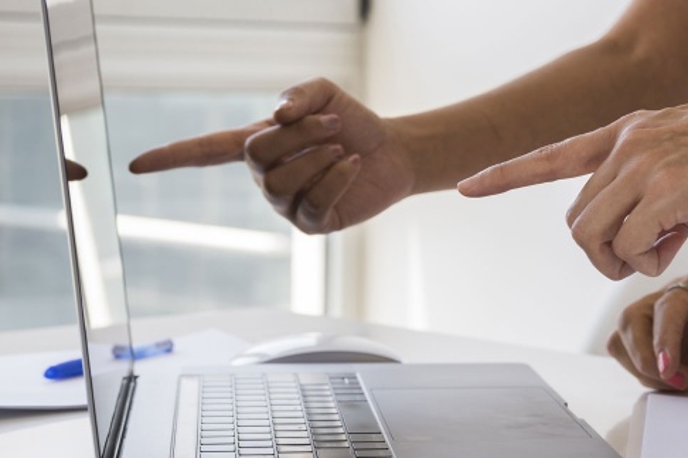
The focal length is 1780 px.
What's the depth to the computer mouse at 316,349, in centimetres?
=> I'd estimate 127.7 centimetres.
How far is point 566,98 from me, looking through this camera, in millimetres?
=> Its depth is about 1472 millimetres.
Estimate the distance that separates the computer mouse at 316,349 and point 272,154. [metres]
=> Just about 0.159 metres.
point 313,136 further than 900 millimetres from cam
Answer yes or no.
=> Yes.
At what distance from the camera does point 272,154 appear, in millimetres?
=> Depth: 1337 millimetres.
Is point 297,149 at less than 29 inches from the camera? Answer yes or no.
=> No.
